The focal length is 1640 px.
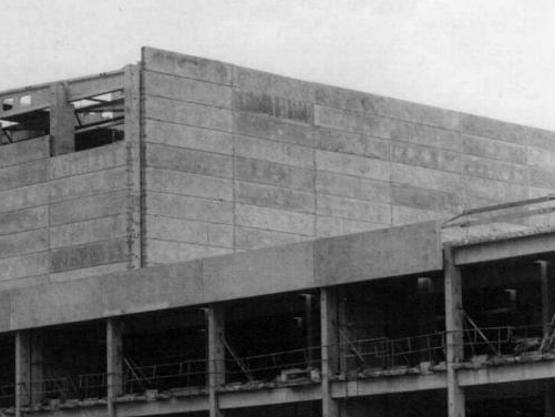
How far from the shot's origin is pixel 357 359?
54341 mm

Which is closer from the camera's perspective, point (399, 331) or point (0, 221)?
point (399, 331)

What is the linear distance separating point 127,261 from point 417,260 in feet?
64.6

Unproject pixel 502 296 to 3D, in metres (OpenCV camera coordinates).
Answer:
(8.00, 3.15, 59.25)

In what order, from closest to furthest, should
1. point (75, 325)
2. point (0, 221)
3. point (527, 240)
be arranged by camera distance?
point (527, 240) → point (75, 325) → point (0, 221)

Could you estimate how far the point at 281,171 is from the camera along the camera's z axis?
73040 mm

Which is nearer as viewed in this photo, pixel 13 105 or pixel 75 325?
pixel 75 325

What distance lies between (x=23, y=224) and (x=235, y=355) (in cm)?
1876

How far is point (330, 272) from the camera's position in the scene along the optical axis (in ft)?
174

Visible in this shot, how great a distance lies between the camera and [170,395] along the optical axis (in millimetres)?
57247

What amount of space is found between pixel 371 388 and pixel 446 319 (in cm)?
350

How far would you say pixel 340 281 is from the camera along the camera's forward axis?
52609 mm

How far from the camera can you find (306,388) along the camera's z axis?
2126 inches

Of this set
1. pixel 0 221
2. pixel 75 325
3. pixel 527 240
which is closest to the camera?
pixel 527 240

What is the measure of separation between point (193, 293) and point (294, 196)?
1756 cm

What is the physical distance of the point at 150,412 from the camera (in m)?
57.7

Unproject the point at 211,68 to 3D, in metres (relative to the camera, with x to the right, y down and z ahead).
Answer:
(-2.88, -6.05, 71.33)

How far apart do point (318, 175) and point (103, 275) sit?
1813 centimetres

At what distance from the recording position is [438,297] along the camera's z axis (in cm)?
5576

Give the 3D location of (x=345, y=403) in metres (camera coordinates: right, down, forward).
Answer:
(2.19, 6.30, 53.30)

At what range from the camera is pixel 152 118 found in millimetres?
68647

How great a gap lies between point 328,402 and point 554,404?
7.55 meters

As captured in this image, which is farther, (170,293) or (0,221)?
(0,221)
